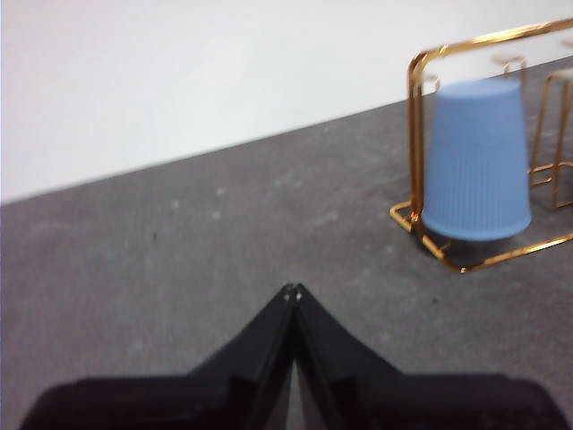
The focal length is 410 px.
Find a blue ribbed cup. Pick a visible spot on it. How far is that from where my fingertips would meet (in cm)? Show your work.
Where the fingertips would meet: at (292, 297), depth ≈ 13.3 cm
Blue ribbed cup: at (476, 193), depth ≈ 29.3 cm
Forward = object depth - fingertip depth = 29.3 - 13.3 = 16.0 cm
Right of the fingertips ≈ 13.2 cm
Down from the fingertips ≈ -4.3 cm
Total distance = √(forward² + right² + down²) = √(16.0² + 13.2² + (-4.3)²) = 21.2 cm
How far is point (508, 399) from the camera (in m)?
0.053
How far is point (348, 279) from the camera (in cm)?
35.1
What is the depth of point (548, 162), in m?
0.483
